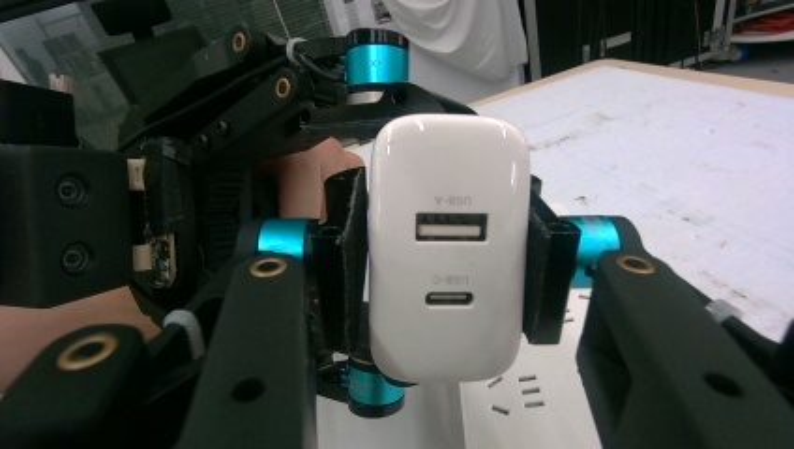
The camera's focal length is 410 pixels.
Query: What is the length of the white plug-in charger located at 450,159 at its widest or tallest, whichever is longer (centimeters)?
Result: 5.6 centimetres
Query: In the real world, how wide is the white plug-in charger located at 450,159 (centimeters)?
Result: 3.3 centimetres
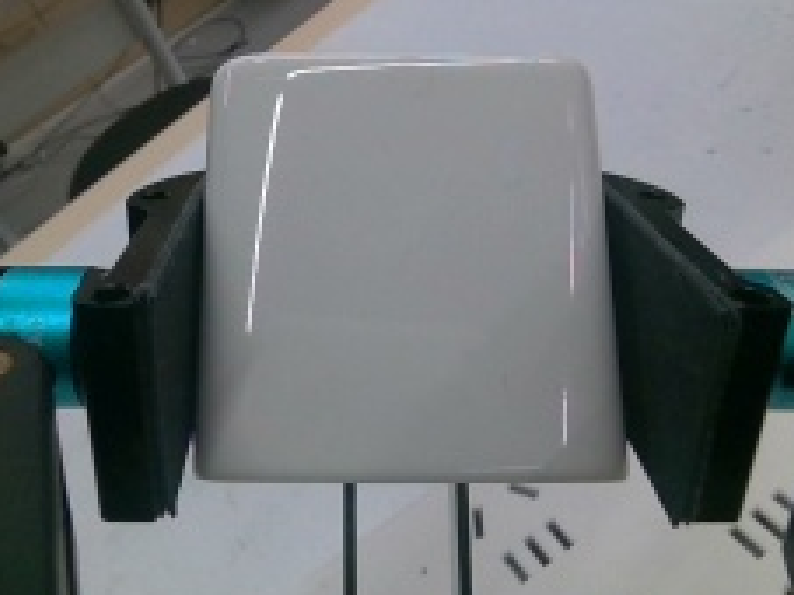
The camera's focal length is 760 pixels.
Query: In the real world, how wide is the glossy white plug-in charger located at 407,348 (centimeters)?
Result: 4.8 centimetres
